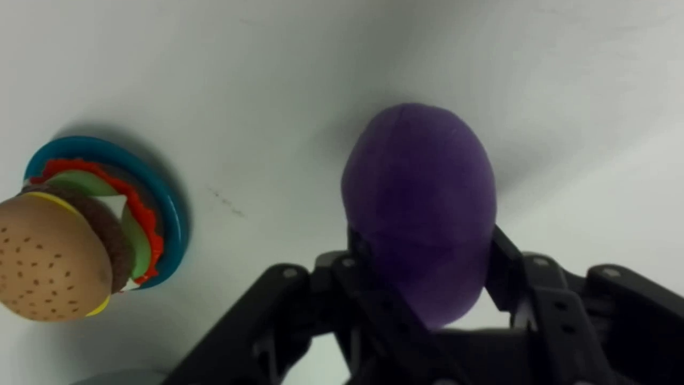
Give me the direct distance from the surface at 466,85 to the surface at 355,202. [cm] 8 centimetres.
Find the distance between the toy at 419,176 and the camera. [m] 0.13 metres.
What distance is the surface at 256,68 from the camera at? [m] 0.19 metres.
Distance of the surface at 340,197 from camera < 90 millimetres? No.
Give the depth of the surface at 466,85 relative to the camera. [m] 0.18 metres.
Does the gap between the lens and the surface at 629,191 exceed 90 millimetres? Yes.
